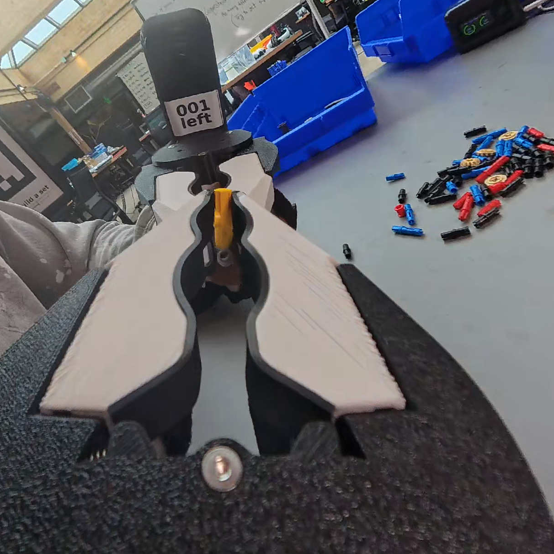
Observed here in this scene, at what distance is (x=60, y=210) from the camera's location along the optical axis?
2.733ft

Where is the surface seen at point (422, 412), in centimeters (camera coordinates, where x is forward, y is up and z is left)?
(7.1, -2.2, -2.4)

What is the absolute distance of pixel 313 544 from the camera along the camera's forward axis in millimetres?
50

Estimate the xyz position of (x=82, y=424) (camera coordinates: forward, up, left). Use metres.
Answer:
(0.061, -0.024, 0.033)

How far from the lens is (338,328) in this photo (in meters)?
0.083

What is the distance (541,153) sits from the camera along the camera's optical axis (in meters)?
0.269

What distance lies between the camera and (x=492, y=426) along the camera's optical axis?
0.070m

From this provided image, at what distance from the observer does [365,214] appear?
1.113 ft

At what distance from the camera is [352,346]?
80 millimetres

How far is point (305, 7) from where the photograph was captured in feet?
10.379

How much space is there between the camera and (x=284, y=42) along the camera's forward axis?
254.0cm

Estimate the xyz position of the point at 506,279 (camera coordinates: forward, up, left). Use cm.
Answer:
(21.6, 0.2, -11.8)
